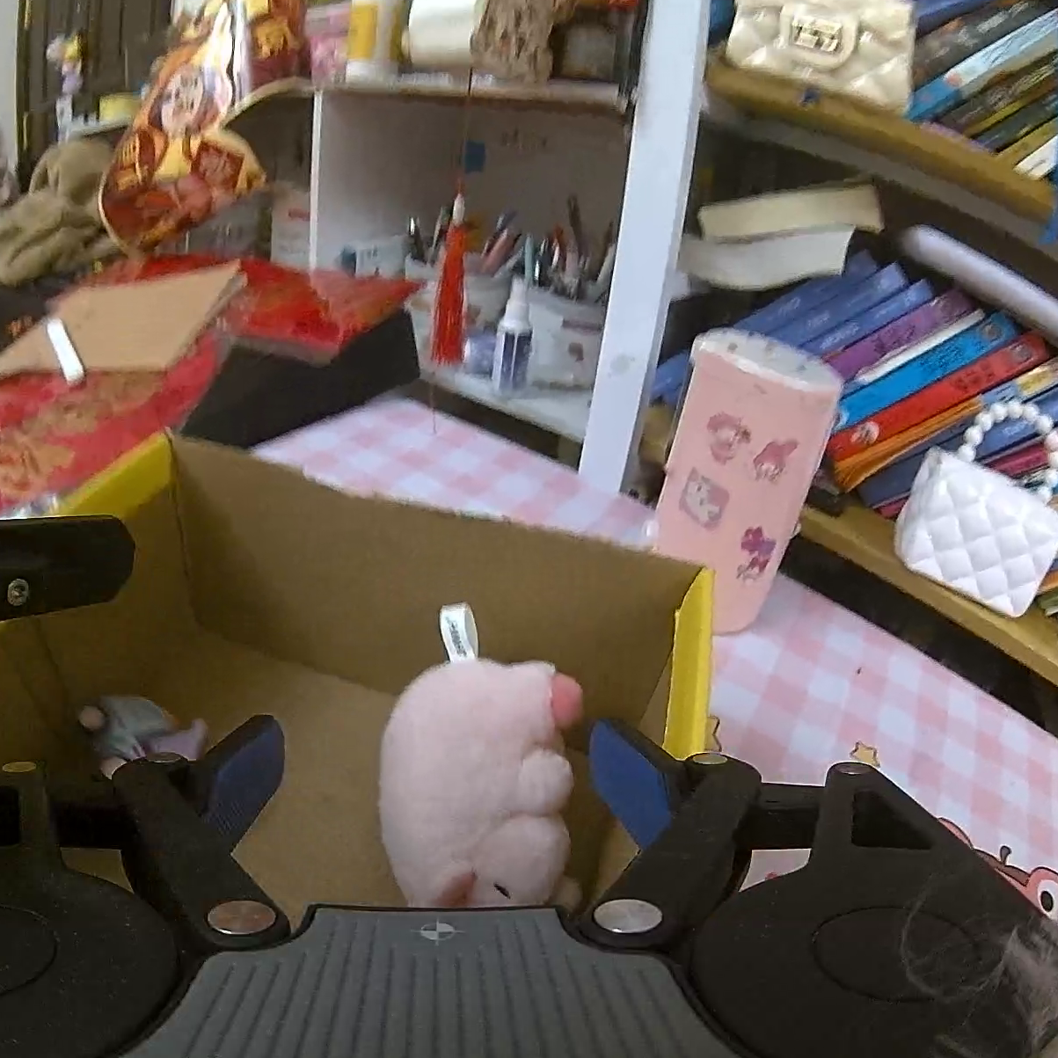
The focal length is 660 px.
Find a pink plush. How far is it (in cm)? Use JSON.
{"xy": [473, 769], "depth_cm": 20.6}
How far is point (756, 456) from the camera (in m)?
0.296
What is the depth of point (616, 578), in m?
0.229
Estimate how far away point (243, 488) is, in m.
0.267
